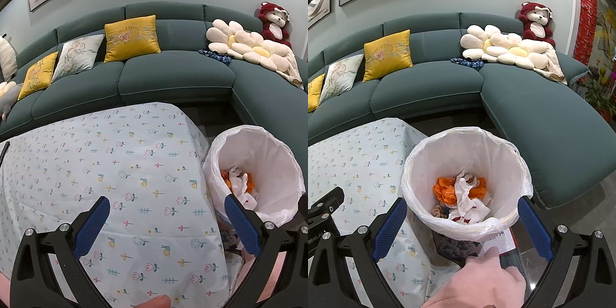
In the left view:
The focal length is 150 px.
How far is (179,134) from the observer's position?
0.35m

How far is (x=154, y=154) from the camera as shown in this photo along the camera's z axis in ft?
1.06

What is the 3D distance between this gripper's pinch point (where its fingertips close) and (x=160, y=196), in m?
0.14

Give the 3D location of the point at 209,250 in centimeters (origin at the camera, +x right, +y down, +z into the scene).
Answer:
(9.0, 16.3, 19.2)

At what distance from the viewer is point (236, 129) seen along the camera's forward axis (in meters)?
0.30

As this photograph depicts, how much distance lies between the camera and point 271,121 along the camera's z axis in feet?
1.51

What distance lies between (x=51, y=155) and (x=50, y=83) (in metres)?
0.97

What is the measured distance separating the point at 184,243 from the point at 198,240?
2.5 centimetres

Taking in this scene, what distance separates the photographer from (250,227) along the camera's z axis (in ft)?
0.21

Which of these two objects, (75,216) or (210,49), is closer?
(75,216)

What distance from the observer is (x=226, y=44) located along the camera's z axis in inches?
34.52

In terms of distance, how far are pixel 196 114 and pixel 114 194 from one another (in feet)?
3.13

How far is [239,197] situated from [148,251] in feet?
0.96

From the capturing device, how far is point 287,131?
39.7cm

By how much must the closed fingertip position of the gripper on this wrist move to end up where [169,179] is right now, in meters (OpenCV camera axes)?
(0.020, 0.016, 0.154)

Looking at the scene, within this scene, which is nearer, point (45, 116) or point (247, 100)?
point (247, 100)

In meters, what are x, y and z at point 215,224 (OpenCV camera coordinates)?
(0.107, 0.125, 0.221)

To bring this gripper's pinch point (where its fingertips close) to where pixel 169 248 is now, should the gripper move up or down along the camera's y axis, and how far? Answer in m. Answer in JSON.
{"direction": "down", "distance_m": 0.124}

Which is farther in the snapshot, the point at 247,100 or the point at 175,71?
the point at 175,71

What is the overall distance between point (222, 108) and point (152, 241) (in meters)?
1.12

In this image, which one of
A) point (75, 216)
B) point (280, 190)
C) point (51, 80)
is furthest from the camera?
point (51, 80)

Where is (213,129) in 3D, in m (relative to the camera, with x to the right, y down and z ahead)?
(0.413, -0.173, 0.953)

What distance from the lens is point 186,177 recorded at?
0.923ft

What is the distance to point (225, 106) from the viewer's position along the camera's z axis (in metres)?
1.01

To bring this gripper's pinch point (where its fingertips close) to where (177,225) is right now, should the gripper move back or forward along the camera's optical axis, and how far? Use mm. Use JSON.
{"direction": "forward", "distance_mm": 98}

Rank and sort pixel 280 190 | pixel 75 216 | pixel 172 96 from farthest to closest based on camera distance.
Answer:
pixel 172 96 → pixel 280 190 → pixel 75 216

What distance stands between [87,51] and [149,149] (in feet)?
3.40
